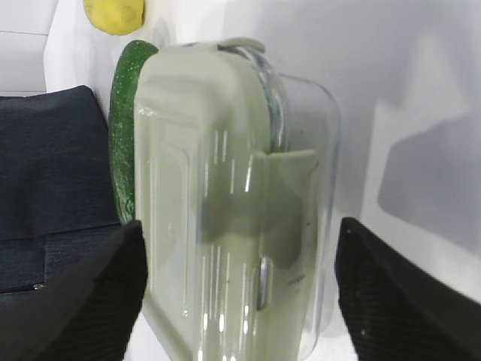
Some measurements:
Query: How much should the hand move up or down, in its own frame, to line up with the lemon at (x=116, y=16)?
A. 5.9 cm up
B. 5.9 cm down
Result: A.
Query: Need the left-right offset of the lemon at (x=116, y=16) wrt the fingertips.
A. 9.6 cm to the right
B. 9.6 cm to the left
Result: B.
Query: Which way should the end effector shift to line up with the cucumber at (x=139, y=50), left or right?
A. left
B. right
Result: A.
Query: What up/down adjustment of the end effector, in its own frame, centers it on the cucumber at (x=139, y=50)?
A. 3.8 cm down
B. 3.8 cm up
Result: B.
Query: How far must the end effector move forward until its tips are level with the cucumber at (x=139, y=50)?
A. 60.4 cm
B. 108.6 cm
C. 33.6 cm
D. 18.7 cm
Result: D.
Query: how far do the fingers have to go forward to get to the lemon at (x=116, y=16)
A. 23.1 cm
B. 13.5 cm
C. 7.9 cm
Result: A.
